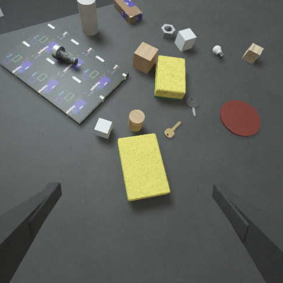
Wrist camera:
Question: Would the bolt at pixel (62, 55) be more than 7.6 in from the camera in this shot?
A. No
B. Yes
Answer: B

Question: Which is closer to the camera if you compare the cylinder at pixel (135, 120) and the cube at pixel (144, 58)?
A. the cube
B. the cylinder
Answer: B

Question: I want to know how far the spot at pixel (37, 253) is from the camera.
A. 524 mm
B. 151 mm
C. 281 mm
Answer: C

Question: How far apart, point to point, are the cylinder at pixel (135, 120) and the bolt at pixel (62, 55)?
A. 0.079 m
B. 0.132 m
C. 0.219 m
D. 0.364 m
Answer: C

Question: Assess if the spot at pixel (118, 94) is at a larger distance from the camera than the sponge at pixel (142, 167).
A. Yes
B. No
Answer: A

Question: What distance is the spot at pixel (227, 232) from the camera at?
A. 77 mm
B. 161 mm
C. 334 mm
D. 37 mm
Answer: C

